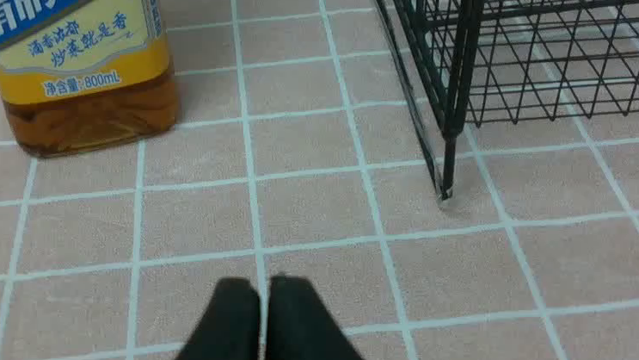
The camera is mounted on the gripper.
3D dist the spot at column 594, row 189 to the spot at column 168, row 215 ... 17.6 centimeters
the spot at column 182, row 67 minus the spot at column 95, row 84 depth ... 6.7 centimeters
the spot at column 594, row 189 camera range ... 33.1 centimeters
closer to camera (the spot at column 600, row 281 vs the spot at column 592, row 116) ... the spot at column 600, row 281
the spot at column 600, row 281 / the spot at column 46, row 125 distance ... 23.3 centimeters
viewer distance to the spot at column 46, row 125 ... 33.3 centimeters
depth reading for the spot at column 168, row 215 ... 32.2 centimeters
